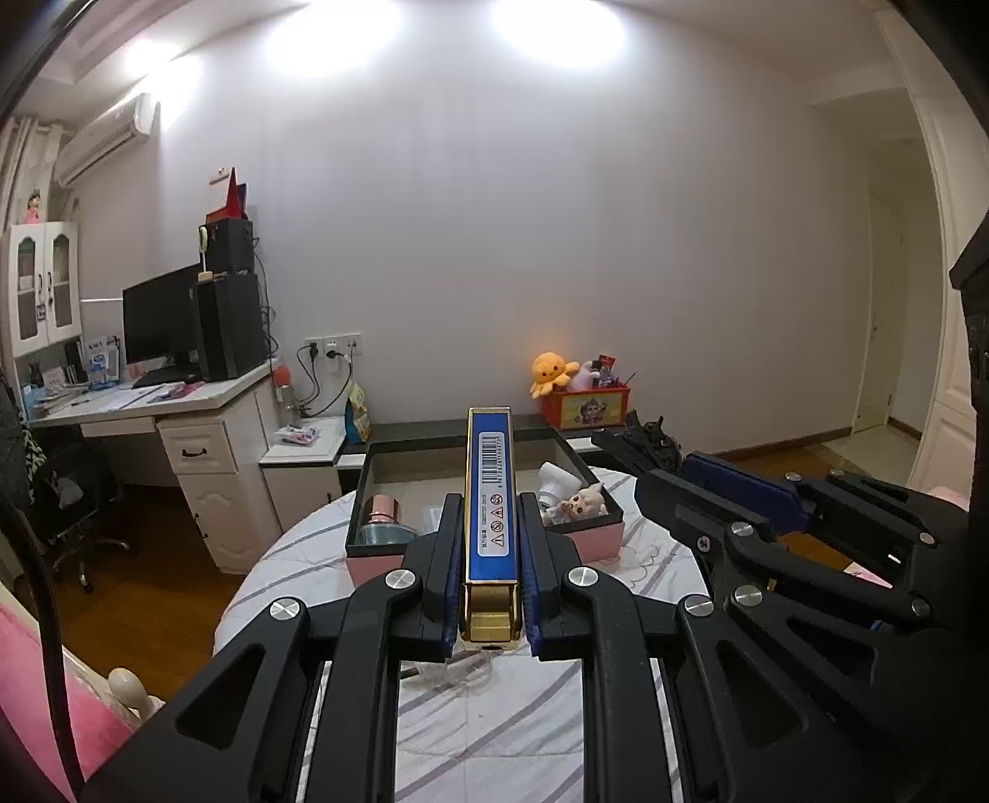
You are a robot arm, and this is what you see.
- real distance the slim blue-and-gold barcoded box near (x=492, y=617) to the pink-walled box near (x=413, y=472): 466 mm.
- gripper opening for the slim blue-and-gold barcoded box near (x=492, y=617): 14 mm.
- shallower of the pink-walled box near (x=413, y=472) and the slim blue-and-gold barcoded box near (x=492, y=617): The slim blue-and-gold barcoded box.
